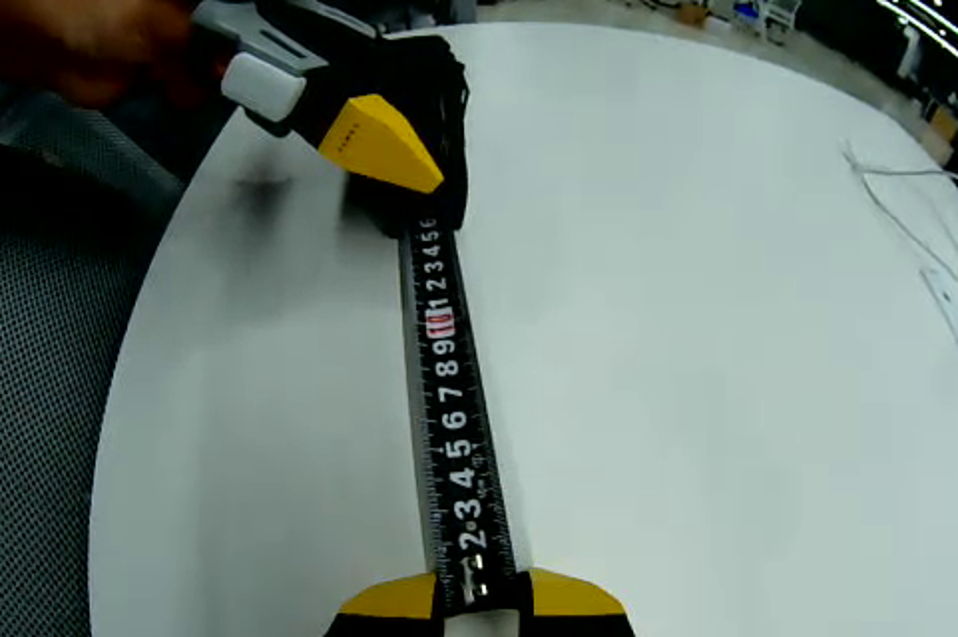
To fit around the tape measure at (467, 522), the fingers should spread 2.1 centimetres.
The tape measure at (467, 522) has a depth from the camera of 11.1 centimetres.
